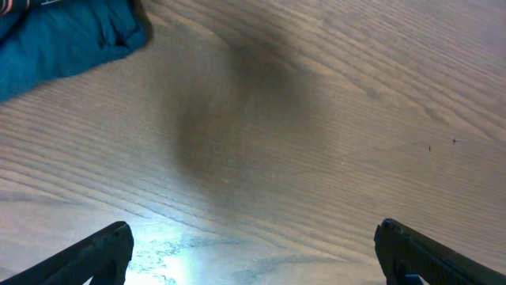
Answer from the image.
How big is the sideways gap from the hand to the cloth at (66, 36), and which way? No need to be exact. left: 14 cm
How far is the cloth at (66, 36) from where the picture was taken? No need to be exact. 19 cm
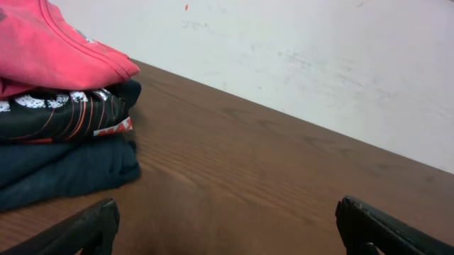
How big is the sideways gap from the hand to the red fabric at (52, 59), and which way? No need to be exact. left: 16 cm
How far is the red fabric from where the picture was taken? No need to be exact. 21 cm
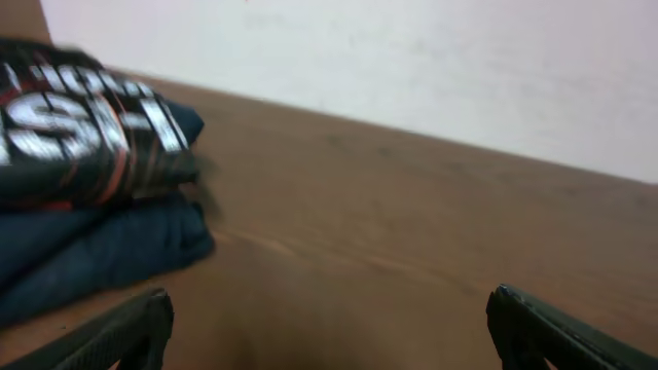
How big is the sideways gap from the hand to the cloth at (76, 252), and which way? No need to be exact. left: 17 cm
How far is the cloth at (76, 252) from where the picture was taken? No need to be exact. 22 cm
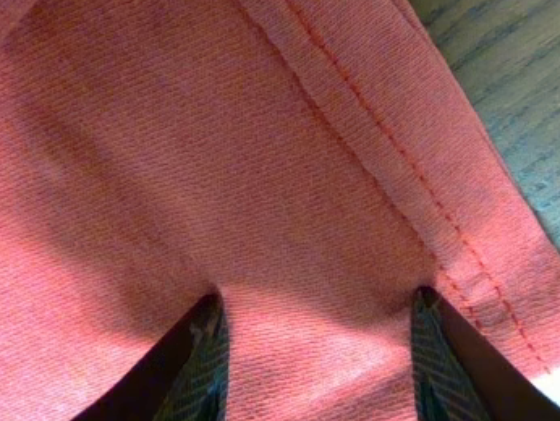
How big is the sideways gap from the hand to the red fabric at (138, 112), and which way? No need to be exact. left: 3 cm
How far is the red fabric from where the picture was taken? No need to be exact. 8 cm
